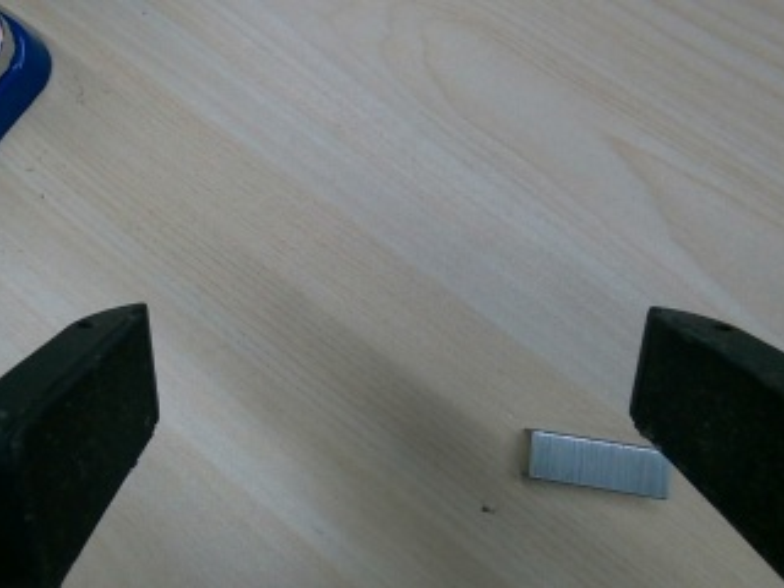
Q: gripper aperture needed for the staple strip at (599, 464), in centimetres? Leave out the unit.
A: 1.2
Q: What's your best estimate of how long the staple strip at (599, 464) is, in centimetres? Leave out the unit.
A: 3.7
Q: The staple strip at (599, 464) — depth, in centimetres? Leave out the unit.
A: 13.7
